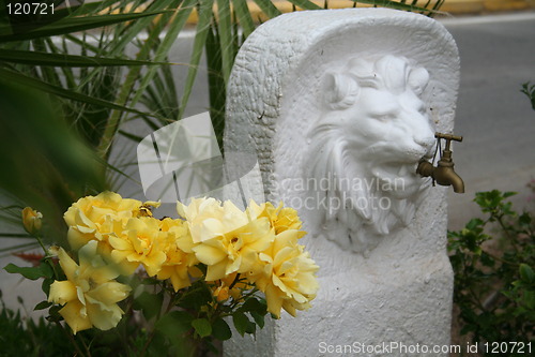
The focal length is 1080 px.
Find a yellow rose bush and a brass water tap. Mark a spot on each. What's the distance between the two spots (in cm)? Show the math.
Yellow rose bush: pixel (171, 269), depth ≈ 146.8 cm
Brass water tap: pixel (443, 166), depth ≈ 190.8 cm
Difference across the image ≈ 46.5 cm
Depth difference = 190.8 - 146.8 = 44.0 cm
Distance = sqrt(difference across the image^2 + depth difference^2) = sqrt(46.5^2 + 44.0^2) = 64.0 cm
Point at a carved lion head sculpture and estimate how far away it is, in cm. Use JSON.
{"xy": [368, 150], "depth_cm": 193.2}
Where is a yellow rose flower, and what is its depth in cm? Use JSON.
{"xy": [88, 291], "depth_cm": 140.6}
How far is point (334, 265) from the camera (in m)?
2.042
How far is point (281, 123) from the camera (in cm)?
188.6
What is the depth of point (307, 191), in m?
1.959
